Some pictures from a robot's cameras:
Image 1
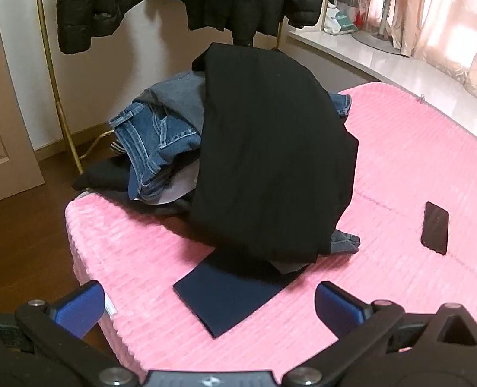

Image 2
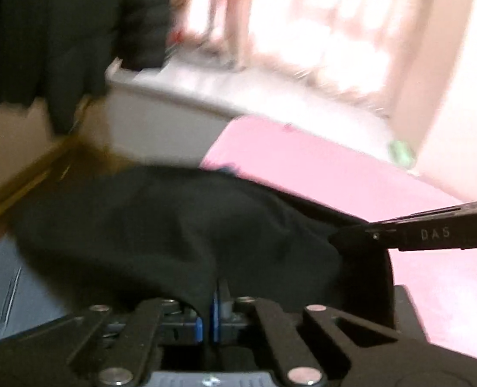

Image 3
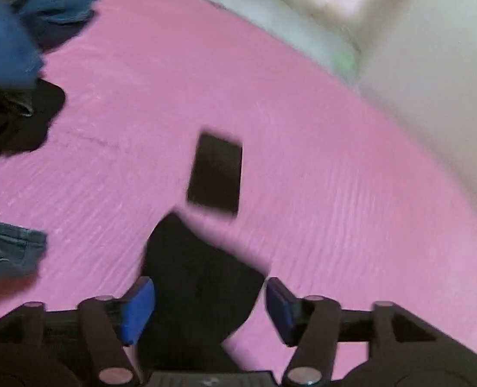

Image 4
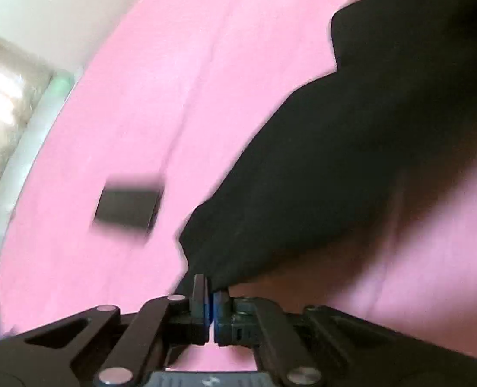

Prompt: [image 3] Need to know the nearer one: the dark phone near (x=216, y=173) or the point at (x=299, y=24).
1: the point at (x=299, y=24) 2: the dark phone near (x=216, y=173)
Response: 2

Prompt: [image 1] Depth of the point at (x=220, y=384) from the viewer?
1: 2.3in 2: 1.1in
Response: 1

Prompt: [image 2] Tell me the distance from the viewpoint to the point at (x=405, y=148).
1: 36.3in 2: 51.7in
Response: 2

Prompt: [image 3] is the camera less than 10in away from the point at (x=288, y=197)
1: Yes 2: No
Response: 2

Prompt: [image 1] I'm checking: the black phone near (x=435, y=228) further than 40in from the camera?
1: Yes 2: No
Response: 2

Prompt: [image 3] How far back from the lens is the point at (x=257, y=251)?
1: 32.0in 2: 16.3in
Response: 2

